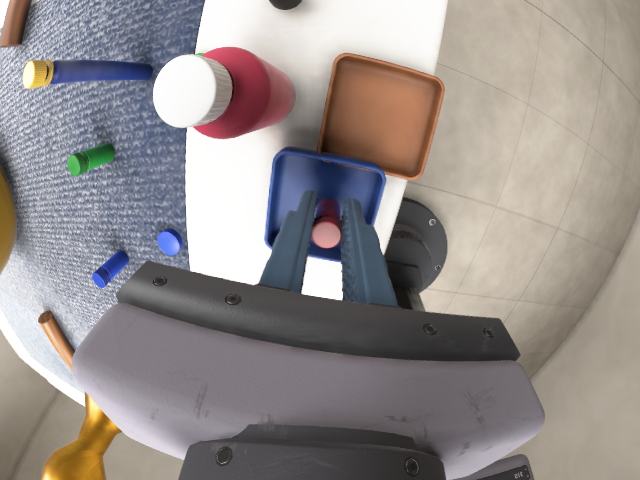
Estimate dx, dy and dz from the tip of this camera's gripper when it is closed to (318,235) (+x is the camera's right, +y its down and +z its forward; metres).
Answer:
(-0.008, 0.021, -0.023)

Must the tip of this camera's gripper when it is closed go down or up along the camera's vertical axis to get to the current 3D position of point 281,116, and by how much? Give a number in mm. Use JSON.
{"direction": "up", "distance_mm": 60}

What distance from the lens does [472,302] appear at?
118.8 cm

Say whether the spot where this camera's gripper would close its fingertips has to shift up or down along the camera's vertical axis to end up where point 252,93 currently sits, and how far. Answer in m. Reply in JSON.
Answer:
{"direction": "up", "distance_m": 0.040}

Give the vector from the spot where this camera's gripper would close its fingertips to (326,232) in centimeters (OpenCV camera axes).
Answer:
(-0.3, 1.9, -2.5)

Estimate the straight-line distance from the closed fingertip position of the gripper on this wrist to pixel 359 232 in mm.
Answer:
63

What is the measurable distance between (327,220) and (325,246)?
0.019 metres

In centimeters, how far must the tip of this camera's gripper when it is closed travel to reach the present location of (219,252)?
12.8

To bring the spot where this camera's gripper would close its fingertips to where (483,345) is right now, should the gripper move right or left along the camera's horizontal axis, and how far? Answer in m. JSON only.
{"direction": "right", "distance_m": 0.044}

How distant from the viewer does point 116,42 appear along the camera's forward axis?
159 millimetres

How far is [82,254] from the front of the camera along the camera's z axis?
280 millimetres

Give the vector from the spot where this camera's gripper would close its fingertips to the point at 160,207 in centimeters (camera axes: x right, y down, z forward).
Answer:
(-16.9, -0.9, 3.4)

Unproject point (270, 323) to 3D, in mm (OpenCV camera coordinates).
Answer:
(-13, 22, 67)

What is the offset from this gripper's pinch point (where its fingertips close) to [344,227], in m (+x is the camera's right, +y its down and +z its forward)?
(0.009, 0.016, -0.026)

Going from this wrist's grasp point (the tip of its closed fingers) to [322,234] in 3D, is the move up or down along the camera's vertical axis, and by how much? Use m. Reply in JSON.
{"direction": "down", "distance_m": 0.020}

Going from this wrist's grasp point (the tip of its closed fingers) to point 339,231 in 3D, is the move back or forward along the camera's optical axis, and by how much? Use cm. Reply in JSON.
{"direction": "back", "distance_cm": 2.5}

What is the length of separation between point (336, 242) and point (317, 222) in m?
0.019

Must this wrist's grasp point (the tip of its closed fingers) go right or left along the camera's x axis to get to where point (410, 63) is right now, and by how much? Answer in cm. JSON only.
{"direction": "right", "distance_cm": 6.4}

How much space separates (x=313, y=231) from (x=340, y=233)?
0.060 ft

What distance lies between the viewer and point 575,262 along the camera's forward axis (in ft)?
3.440
